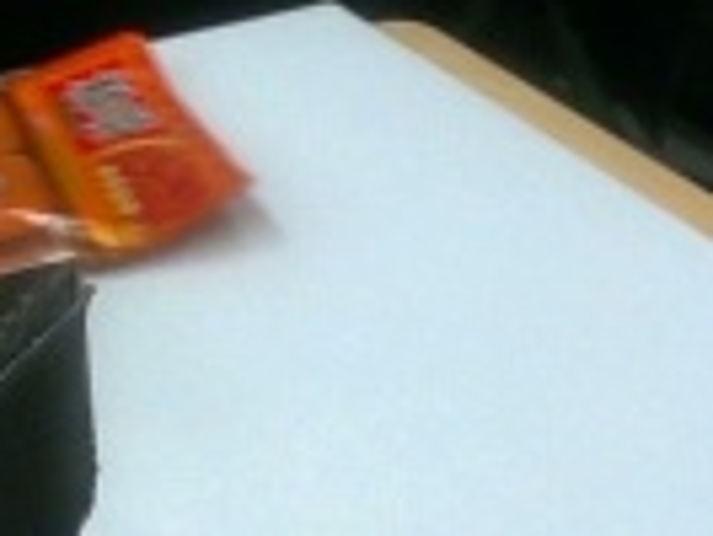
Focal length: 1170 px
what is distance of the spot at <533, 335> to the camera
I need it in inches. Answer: 19.2 in
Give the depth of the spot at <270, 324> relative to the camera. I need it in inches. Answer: 19.1 in
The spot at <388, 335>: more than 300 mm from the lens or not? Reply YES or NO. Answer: YES
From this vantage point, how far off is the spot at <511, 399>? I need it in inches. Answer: 17.9 in
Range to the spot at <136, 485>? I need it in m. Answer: 0.409 m
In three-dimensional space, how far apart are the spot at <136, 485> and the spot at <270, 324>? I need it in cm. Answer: 10.2 cm
